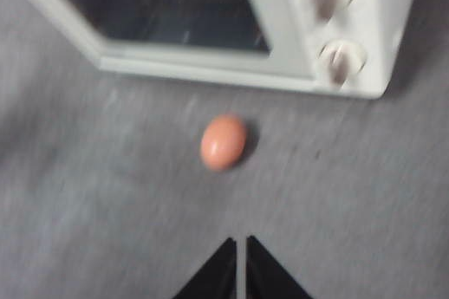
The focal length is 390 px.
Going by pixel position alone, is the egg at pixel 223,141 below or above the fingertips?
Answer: above
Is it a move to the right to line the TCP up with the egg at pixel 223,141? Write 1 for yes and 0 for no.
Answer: 0
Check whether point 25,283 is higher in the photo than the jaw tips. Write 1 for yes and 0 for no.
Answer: 0
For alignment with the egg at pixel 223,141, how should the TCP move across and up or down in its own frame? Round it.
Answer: 2 centimeters left, 5 centimeters down
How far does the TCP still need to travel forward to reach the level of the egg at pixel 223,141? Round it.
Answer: approx. 25 centimeters
